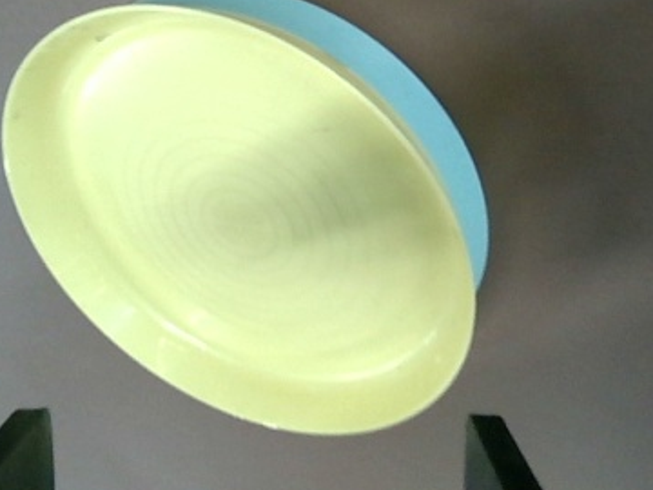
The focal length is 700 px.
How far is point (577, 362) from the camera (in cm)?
26.2
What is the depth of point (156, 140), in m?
0.24
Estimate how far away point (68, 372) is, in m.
0.42
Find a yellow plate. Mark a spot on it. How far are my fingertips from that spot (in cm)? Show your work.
Where the fingertips would meet: pixel (264, 427), depth ≈ 16.4 cm
Yellow plate: pixel (242, 224), depth ≈ 24.4 cm
Forward = object depth - fingertip depth = 24.4 - 16.4 = 8.0 cm
Right of the fingertips ≈ -1.3 cm
Down from the fingertips ≈ -4.2 cm
Total distance = √(forward² + right² + down²) = √(8.0² + (-1.3)² + (-4.2)²) = 9.1 cm
